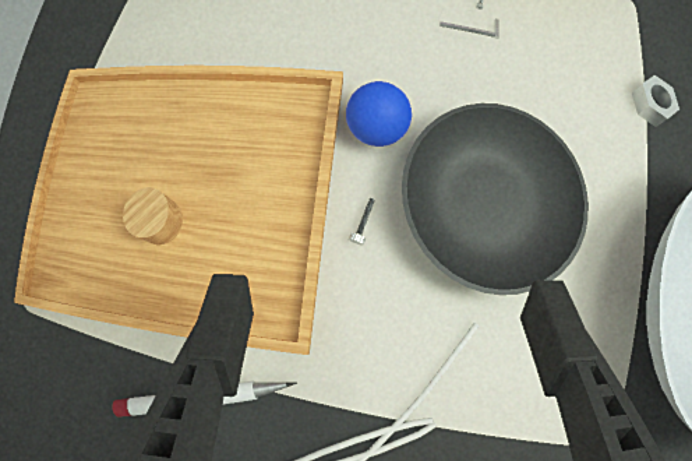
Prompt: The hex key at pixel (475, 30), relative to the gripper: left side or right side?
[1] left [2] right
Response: 2

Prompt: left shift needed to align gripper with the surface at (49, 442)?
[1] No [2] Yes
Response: 2

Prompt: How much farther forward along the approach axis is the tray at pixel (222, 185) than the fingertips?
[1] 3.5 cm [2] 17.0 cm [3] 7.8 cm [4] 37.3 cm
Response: 2

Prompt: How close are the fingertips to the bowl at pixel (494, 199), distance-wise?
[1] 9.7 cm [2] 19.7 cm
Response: 2

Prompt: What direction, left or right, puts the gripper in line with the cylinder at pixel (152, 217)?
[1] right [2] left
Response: 2

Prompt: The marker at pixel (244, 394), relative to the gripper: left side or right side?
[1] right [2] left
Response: 2

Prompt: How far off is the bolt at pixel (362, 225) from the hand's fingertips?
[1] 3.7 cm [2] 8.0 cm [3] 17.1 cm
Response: 3

